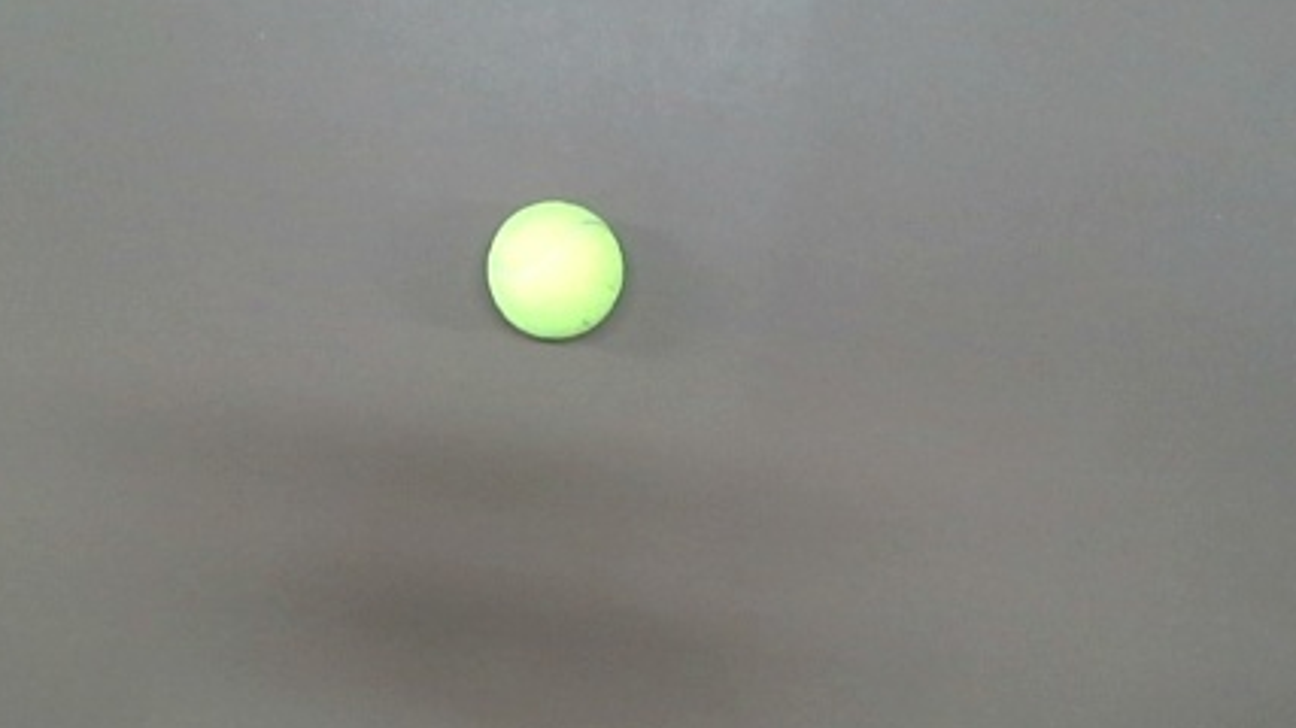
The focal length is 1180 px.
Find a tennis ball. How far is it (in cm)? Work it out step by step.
Pixel: (556, 253)
Edges: (555, 201), (555, 338)
Span in pixels = 338 - 201 = 137 px
Actual span: about 6.5 cm
Distance from the camera = focal length * actual span / span in pixels = 1180 * 6.5 / 137 = 56.0 cm
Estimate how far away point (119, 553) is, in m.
0.63
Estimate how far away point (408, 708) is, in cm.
64.4
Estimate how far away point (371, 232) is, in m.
0.60
